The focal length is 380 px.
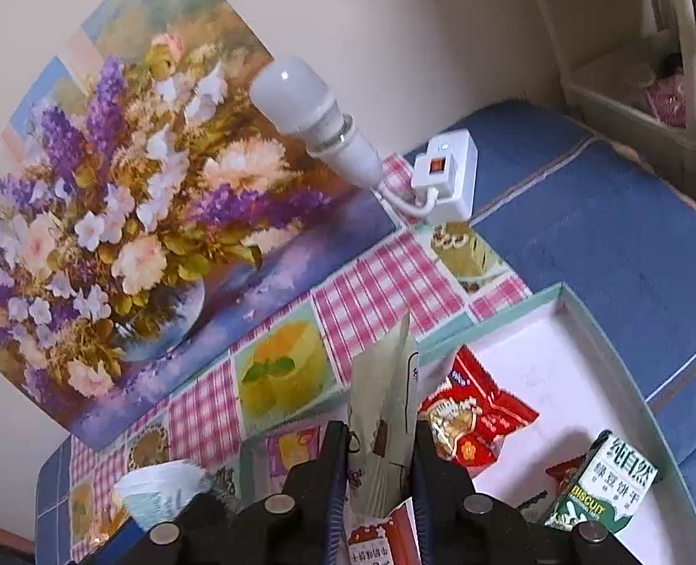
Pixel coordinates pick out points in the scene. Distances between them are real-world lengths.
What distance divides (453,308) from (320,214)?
16.0 cm

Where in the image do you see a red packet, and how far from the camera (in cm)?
(471,415), 19.9 cm

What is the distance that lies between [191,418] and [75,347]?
0.191 metres

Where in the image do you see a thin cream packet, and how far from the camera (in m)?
(384, 397), 0.105 m

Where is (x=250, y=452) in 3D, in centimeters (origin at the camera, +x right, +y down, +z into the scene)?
(-8.7, 14.4, 29.8)

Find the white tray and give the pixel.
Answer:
(557, 359)

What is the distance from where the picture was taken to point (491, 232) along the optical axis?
0.321 metres

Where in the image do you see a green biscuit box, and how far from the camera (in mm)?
(607, 482), 137 mm

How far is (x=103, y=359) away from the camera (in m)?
0.411

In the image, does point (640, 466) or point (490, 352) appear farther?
point (490, 352)

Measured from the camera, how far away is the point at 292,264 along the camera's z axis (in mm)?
391

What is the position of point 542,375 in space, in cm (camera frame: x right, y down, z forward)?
(13.0, 6.0, 22.5)

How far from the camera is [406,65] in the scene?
393mm

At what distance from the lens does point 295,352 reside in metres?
0.365

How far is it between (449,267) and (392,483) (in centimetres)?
24.6

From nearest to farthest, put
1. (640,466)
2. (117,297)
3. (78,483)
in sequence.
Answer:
(640,466), (117,297), (78,483)

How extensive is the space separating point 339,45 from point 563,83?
0.951 ft

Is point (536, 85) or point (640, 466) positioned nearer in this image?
point (640, 466)

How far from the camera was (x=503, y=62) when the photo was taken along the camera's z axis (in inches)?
15.83

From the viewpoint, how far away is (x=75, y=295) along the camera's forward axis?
36.8 centimetres

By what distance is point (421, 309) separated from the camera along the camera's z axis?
0.313 meters

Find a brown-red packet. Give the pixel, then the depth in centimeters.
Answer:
(381, 560), 18.3 centimeters
